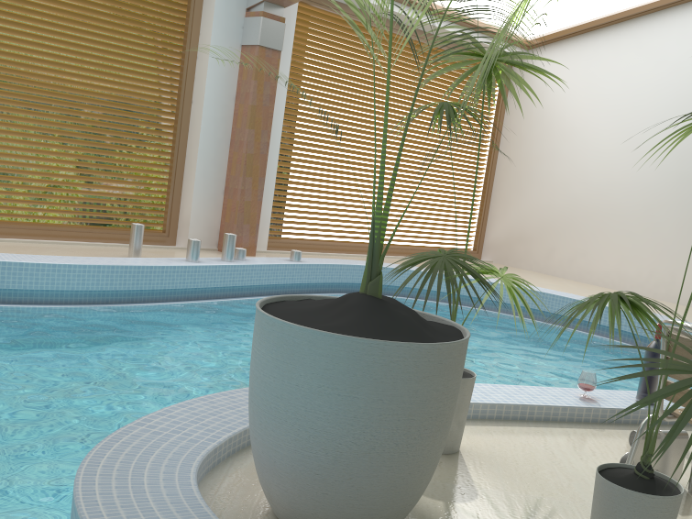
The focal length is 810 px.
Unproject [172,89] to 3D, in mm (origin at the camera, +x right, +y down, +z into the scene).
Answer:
(-1838, -1807, 8802)

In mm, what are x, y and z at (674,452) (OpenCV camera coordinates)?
(1341, 788, 3244)

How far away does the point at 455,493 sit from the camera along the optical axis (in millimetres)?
2870

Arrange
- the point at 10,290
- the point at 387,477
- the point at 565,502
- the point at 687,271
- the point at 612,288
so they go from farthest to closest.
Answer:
the point at 612,288 → the point at 687,271 → the point at 10,290 → the point at 565,502 → the point at 387,477

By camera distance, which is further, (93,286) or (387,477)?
(93,286)

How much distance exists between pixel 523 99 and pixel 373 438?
10498 millimetres

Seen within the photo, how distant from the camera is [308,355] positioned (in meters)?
2.21

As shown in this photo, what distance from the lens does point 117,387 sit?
175 inches

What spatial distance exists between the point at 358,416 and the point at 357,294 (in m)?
0.41

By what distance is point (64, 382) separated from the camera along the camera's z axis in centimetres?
440

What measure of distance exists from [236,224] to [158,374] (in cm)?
403

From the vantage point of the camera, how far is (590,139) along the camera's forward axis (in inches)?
439

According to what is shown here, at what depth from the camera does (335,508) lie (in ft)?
7.50

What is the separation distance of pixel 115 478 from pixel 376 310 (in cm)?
92

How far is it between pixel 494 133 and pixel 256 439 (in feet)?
34.1

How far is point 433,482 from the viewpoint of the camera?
2.95m

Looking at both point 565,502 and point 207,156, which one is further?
point 207,156

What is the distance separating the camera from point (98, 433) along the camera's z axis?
3.72 meters

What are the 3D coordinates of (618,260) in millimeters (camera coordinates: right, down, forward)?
(3663, 18, 10786)

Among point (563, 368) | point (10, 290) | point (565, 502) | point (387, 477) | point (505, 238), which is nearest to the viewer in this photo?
point (387, 477)

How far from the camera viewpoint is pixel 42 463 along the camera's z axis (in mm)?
3307

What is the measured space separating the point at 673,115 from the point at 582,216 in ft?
5.86

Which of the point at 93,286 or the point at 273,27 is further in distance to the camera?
the point at 273,27
